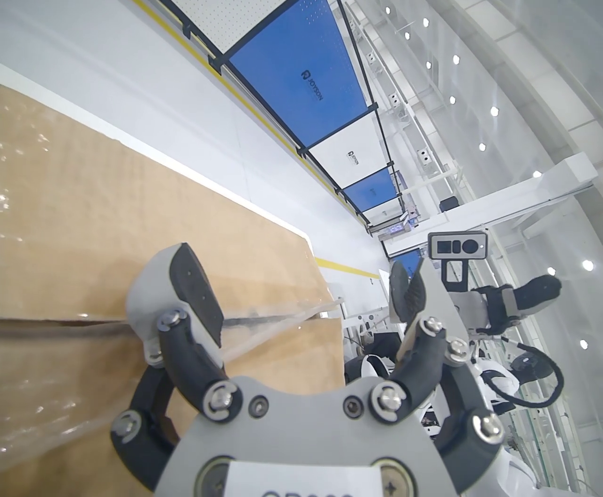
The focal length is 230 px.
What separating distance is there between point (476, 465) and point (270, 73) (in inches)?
105.15

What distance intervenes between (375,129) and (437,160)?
505.9cm

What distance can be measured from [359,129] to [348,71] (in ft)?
2.604

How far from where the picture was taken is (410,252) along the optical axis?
6.900 m

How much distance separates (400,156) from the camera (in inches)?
256.60

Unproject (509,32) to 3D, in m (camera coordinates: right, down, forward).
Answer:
(5.260, -5.665, 5.001)

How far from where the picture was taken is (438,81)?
6.299 m

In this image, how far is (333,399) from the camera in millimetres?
62

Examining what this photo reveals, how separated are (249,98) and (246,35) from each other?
0.558 m

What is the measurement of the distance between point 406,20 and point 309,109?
20.837 ft

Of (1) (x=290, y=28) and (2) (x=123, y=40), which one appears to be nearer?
(2) (x=123, y=40)

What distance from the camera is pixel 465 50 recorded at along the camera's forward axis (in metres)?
5.707

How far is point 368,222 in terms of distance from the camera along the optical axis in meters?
5.743

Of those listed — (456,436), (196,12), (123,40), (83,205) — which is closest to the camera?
(456,436)

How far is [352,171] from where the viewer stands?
12.072ft

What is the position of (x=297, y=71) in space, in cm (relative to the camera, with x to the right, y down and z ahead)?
(-8.7, -171.0, 210.4)

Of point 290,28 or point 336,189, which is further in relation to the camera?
point 336,189

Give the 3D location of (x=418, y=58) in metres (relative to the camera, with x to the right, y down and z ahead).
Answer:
(3.183, -5.497, 6.109)

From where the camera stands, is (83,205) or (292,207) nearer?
(83,205)

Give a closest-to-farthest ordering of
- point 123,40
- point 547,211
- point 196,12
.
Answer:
point 123,40 < point 196,12 < point 547,211

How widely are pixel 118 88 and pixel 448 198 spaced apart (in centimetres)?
757.7

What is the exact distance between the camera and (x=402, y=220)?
18.562 ft

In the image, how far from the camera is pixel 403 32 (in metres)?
5.925
